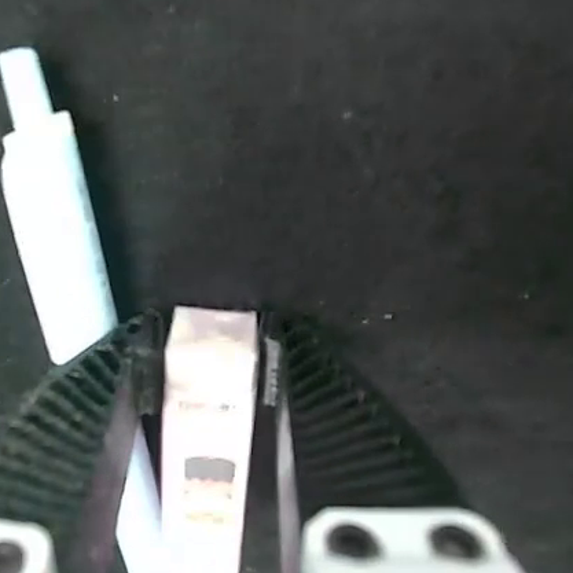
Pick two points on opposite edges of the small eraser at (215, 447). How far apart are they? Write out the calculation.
Physical span ≈ 1.8 cm
Edges: (159, 443), (251, 450)
Span in the image = √((251 − 159)² + (450 − 443)²) = 92 px
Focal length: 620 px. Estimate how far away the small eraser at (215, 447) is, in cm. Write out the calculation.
Depth = focal length × physical span / span in the image = 620 × 1.8 / 92 = 12.1 cm
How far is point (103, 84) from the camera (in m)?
0.103
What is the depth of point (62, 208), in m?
0.106
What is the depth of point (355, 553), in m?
0.077
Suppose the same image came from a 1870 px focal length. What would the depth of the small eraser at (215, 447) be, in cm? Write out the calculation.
Depth = focal length × physical span / span in the image = 1870 × 1.8 / 92 = 36.6 cm
